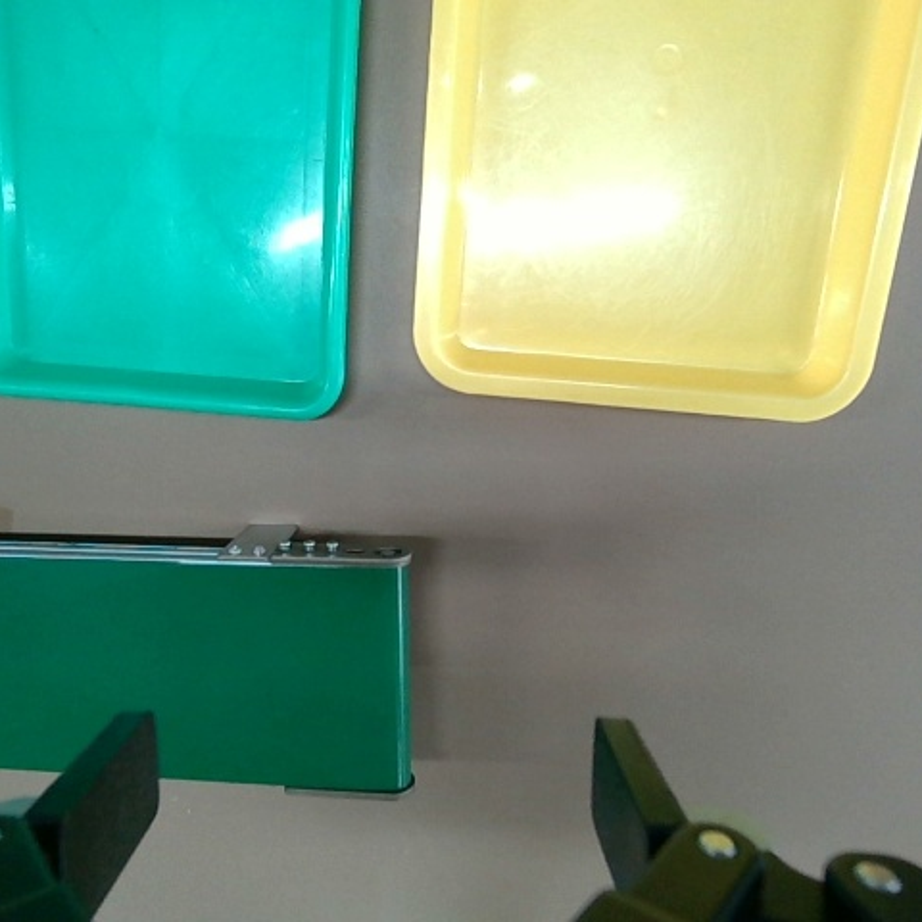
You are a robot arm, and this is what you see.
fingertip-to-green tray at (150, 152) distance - 42.4 cm.
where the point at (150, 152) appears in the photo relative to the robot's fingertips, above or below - Above.
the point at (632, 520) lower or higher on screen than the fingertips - Higher.
